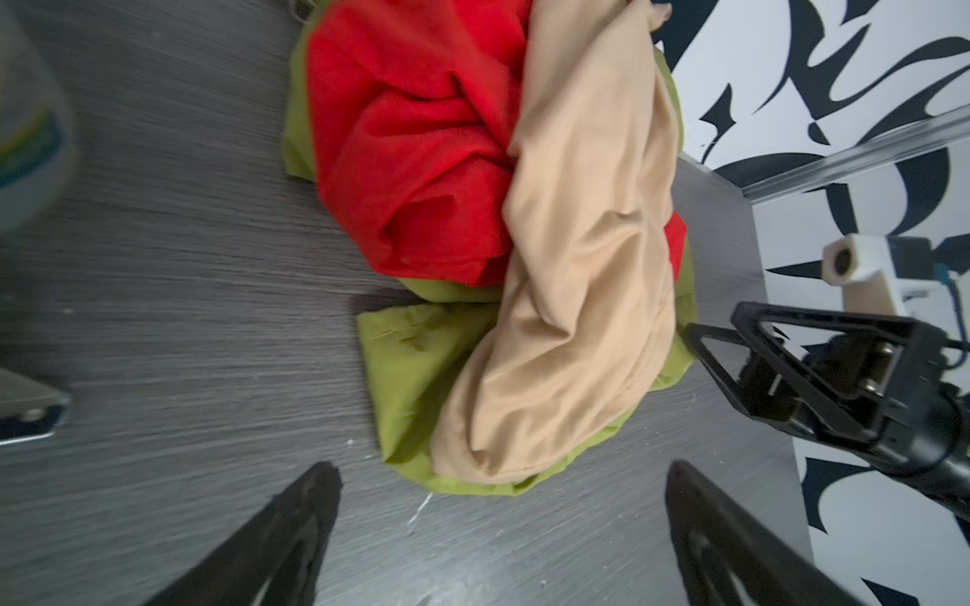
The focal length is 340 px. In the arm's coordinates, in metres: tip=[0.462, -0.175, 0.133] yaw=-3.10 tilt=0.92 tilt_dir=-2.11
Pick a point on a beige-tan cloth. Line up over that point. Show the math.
Beige-tan cloth: pixel (571, 356)
Going straight down, the gripper lands at: (365, 441)
Offset right in the image ≈ 0.066 m
Offset up in the image ≈ 0.038 m
Image right, in the arm's axes = (cos(yaw), sin(yaw)) = (cos(-3.10), sin(-3.10)) = (-0.999, -0.042)
Image up, in the arm's axes = (-sin(yaw), cos(yaw)) = (0.042, -0.999)
Move = offset right × image right + offset up × image up = 0.066 × (-0.999, -0.042) + 0.038 × (0.042, -0.999) = (-0.064, -0.041) m
New position = tip + move = (0.462, -0.175) + (-0.064, -0.041) = (0.398, -0.216) m
Length of the move = √((-0.064)² + (-0.041)²) = 0.076 m
Already lined up (within 0.02 m)? 0.076 ≥ 0.02, so no
